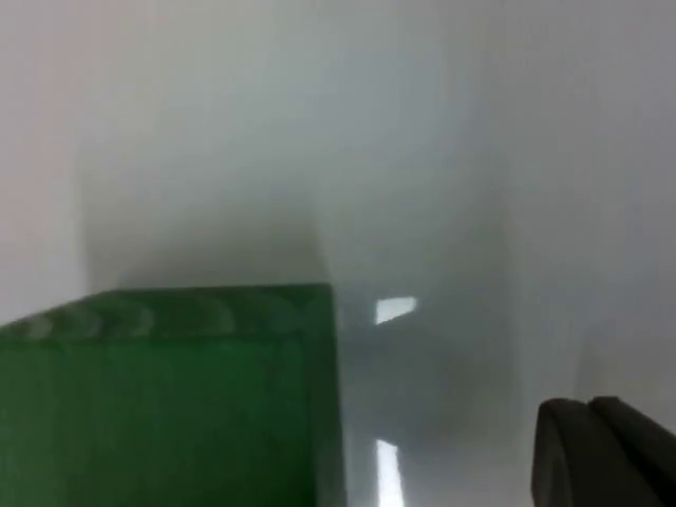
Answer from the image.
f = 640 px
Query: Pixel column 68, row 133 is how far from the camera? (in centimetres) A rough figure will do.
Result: 14 cm
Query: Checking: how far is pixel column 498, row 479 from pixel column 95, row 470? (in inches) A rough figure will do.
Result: 3 in
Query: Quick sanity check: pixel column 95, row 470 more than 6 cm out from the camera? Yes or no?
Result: yes
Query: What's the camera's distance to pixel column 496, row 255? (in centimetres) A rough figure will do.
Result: 13 cm
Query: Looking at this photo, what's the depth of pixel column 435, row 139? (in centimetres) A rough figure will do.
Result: 13 cm
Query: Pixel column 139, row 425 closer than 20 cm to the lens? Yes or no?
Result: yes
